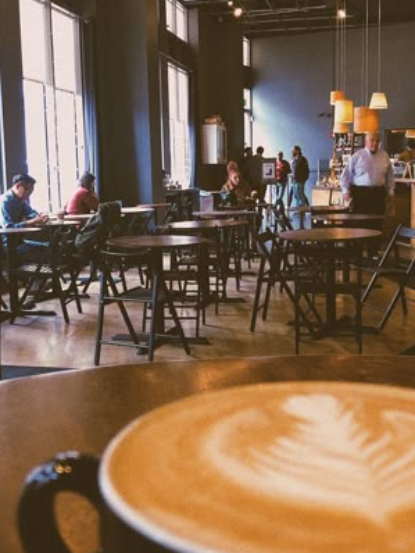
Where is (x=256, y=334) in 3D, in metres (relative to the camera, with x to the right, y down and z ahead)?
(0.36, 0.42, 5.23)

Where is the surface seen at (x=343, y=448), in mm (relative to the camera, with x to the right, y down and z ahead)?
(69, 87, 362)

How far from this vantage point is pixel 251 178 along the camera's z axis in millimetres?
15987

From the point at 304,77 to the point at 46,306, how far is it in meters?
12.7

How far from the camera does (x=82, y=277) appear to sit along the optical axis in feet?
27.5

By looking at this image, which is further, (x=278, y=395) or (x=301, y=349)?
(x=301, y=349)

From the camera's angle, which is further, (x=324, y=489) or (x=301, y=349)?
(x=301, y=349)

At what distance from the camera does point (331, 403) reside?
1.39 ft

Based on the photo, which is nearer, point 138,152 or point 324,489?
point 324,489

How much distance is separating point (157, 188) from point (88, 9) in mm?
2794

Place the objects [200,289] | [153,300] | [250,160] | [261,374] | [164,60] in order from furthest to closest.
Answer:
[250,160]
[164,60]
[200,289]
[153,300]
[261,374]

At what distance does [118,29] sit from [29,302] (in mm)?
5623

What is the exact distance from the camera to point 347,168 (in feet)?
25.2

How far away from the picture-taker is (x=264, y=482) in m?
0.32

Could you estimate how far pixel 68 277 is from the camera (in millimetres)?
8686

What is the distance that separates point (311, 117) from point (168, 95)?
17.5 ft

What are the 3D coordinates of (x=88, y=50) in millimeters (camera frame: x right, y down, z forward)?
(-1717, -3247, 10265)

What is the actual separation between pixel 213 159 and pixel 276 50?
4.06m

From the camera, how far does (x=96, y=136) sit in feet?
33.8

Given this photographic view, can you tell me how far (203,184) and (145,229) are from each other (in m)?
7.42

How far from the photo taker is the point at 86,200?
26.3ft

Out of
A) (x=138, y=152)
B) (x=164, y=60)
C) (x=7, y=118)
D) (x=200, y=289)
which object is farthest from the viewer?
(x=164, y=60)

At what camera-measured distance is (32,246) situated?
6.98m
